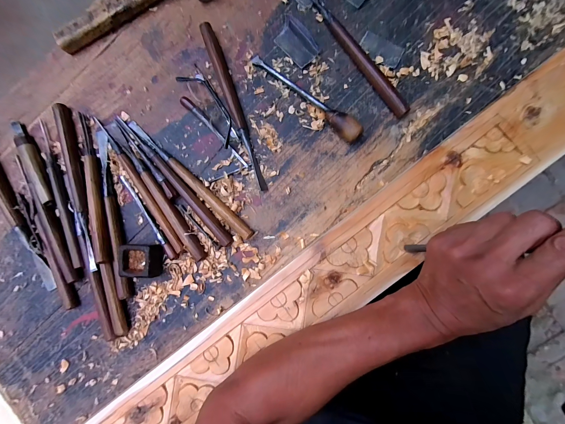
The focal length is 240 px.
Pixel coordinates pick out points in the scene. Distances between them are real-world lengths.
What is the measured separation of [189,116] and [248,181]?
0.434 feet

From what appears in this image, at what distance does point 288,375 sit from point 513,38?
49.8 centimetres

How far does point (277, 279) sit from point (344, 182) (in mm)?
158

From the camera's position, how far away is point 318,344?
25.7 cm

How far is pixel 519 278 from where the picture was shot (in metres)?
0.182

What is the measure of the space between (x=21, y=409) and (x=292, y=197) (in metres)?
0.526

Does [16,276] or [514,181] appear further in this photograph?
[16,276]

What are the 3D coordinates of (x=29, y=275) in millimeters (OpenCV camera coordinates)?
(-395, 98, 382)

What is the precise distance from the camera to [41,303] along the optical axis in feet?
1.242

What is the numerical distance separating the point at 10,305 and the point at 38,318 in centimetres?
5.3

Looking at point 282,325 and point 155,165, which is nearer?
point 282,325

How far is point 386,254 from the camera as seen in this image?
0.300m

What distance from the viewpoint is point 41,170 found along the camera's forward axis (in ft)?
1.213

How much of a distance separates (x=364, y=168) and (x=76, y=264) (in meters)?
0.436

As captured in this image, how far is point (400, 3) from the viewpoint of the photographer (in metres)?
0.342

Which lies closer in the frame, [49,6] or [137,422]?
[137,422]

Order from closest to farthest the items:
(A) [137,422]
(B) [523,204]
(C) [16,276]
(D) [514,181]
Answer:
(D) [514,181], (A) [137,422], (C) [16,276], (B) [523,204]

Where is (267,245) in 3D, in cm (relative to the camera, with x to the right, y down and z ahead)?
(-2.1, 4.6, 34.2)

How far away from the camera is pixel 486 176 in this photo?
0.958 ft

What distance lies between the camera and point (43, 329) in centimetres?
37.8

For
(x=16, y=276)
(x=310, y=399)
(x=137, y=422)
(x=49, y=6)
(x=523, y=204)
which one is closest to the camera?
(x=310, y=399)

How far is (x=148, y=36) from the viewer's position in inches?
14.72

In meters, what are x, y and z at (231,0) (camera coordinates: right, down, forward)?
(-0.076, -0.316, 0.366)
